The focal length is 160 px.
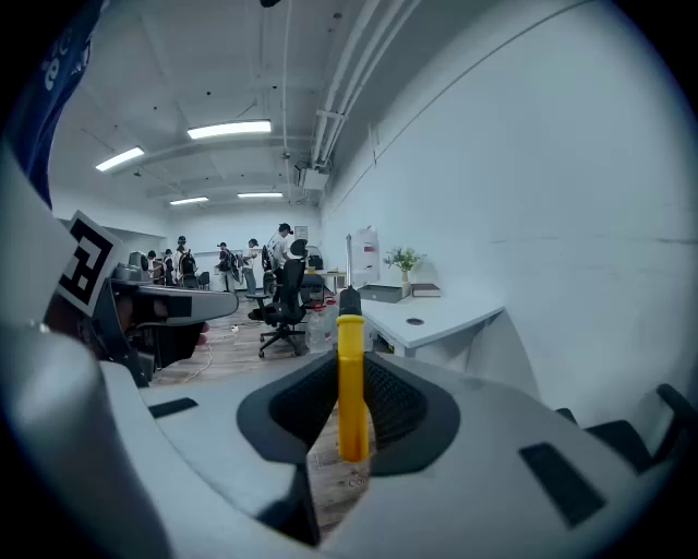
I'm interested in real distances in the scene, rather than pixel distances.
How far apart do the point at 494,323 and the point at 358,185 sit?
7.727 ft

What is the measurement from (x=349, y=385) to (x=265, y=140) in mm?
4260

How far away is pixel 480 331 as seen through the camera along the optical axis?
73.1 cm

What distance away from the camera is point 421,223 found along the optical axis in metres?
1.174

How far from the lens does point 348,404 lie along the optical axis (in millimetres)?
95

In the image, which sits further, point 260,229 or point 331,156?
point 260,229

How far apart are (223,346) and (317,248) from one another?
179.70 inches

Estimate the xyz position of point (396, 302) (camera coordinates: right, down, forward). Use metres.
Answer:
(0.239, 0.143, 0.855)

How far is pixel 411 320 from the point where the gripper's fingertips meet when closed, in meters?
0.564

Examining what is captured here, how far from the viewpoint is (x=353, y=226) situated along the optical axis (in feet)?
8.572

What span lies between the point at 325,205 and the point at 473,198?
4480 millimetres

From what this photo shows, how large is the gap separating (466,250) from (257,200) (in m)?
6.140

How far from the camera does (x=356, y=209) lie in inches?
96.93

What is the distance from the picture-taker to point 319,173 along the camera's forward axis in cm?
322.9

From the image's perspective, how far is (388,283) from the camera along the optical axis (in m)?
1.728

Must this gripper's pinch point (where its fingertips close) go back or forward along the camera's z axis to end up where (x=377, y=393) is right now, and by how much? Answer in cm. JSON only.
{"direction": "back", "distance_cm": 2.2}

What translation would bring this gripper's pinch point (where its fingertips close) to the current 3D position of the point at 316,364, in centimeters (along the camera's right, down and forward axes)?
(-1.4, 0.0, -1.5)

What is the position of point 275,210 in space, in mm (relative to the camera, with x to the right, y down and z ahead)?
(-2656, -2298, 5246)

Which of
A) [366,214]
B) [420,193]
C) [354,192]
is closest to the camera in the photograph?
[420,193]

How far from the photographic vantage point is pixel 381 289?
100.4cm

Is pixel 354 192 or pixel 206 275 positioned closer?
pixel 354 192

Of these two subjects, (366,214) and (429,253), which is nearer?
(429,253)

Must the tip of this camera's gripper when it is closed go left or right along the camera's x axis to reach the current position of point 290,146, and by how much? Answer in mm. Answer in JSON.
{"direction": "left", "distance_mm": 1275}

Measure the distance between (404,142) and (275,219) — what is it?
17.059 feet

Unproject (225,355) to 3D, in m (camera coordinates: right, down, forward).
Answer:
(-1.500, 0.943, 1.570)

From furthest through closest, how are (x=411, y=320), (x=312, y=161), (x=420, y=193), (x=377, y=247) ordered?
1. (x=312, y=161)
2. (x=377, y=247)
3. (x=420, y=193)
4. (x=411, y=320)

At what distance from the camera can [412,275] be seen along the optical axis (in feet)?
4.381
